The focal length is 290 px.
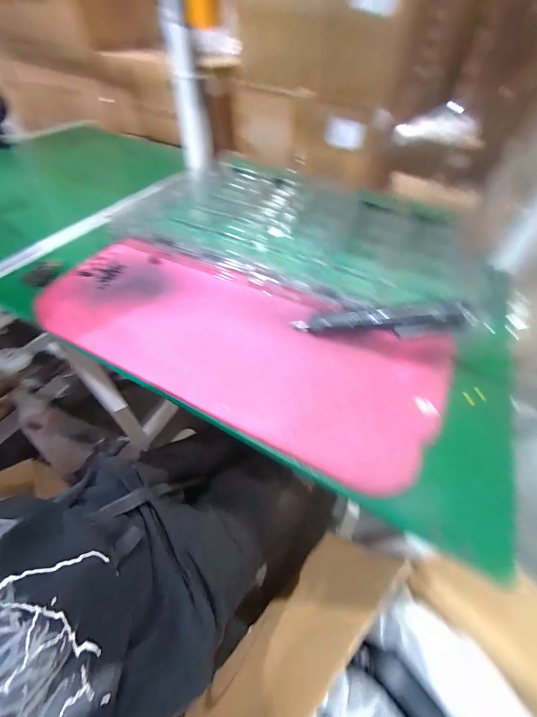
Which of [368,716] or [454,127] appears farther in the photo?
[454,127]

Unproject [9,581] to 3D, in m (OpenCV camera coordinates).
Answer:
(-0.220, 0.190, 0.244)

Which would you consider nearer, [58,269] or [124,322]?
[124,322]

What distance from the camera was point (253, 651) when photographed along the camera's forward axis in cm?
50.3

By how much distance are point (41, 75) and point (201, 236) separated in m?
1.687

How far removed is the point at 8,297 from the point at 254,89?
1.084 meters

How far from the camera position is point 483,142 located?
1834 millimetres

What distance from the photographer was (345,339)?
42.9 cm

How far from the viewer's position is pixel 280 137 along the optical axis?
1.082 meters

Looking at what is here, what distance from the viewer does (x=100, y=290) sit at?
47.8cm

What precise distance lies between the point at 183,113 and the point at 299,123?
20.08 inches

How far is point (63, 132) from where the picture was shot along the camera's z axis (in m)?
1.008

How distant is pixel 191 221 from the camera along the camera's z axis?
0.578m

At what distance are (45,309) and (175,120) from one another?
123.0 cm

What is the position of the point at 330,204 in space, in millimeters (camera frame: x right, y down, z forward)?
(142, -353, 655)

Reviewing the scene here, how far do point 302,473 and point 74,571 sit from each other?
0.826ft

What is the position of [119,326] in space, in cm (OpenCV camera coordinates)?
(-22.3, -4.8, 42.6)

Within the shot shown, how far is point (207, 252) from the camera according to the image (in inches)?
21.21

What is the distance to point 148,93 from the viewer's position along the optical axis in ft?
4.004

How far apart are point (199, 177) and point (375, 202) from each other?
42.3 centimetres

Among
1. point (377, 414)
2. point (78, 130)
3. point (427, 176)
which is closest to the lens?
point (377, 414)

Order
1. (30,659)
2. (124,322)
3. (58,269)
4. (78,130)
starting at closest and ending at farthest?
1. (30,659)
2. (124,322)
3. (58,269)
4. (78,130)

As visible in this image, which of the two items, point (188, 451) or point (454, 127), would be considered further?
point (454, 127)
